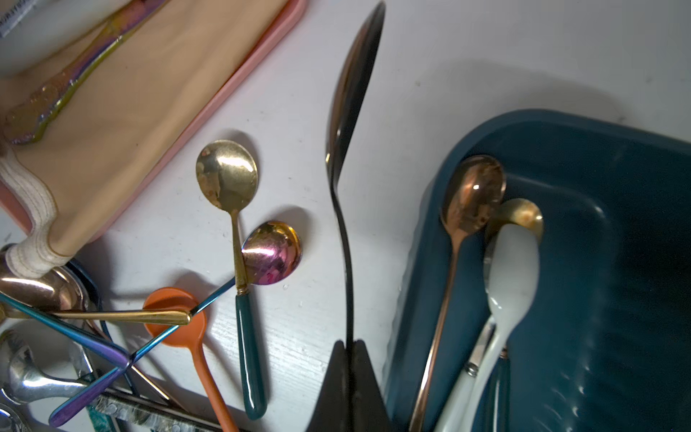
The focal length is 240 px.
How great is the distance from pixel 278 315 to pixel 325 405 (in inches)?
4.86

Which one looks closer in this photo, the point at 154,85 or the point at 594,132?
the point at 594,132

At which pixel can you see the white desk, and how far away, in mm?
(468, 56), 175 mm

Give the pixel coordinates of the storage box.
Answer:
(636,262)

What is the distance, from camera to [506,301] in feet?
0.49

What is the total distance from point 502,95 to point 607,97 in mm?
75

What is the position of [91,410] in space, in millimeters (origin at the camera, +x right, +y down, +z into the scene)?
(-185, 134, 177)

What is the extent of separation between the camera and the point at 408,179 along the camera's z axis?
6.90 inches

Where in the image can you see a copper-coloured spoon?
(472,198)

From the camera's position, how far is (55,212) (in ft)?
0.52

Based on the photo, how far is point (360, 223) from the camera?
0.18 metres

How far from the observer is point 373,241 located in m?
0.18

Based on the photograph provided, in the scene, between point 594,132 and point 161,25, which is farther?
point 161,25

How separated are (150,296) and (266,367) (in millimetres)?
95

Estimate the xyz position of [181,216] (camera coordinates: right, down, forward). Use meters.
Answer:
(-0.118, 0.001, 0.177)

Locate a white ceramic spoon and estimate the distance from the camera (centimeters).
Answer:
(512, 269), 15.1 centimeters

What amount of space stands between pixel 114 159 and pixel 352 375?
0.20 metres

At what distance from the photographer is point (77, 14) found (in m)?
0.16

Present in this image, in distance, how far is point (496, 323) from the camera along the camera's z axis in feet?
0.52

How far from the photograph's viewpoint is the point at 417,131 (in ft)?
0.57
